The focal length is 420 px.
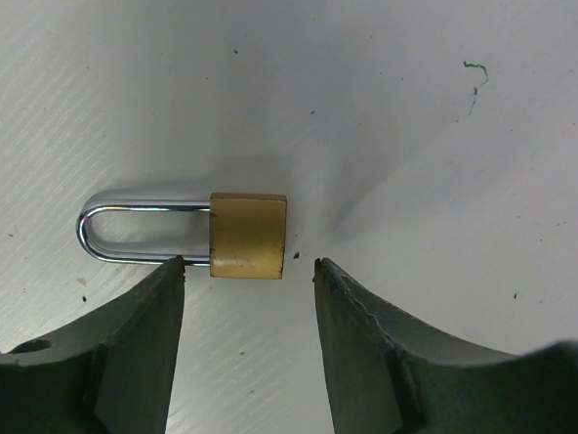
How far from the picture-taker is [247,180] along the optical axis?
149 mm

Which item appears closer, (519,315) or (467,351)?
(467,351)

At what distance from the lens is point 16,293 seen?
0.15 m

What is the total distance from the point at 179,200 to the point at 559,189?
0.468 ft

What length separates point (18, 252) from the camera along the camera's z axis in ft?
0.48

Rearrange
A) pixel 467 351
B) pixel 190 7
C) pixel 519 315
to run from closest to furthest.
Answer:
pixel 467 351, pixel 190 7, pixel 519 315

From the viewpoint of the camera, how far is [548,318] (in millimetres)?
189

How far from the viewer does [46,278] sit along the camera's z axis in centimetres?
15.0

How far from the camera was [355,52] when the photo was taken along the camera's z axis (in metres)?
0.14

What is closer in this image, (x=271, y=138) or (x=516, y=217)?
(x=271, y=138)

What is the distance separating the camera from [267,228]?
0.14 metres

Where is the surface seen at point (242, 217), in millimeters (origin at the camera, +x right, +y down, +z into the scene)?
(-16, 0, 143)

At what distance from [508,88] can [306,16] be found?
7.5cm

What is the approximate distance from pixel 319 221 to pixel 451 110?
5.9cm

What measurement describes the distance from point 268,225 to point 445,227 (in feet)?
0.23

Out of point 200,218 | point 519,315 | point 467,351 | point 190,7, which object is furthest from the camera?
point 519,315

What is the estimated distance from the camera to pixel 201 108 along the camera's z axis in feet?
0.45

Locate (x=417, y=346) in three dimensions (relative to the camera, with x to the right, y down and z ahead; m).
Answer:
(0.023, 0.023, 0.077)

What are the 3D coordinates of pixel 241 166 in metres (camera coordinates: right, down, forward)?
(-0.017, -0.018, 0.147)

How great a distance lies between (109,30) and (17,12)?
0.03 meters

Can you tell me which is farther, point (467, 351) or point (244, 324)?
point (244, 324)

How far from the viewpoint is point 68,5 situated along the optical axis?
122 millimetres

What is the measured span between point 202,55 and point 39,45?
0.166ft
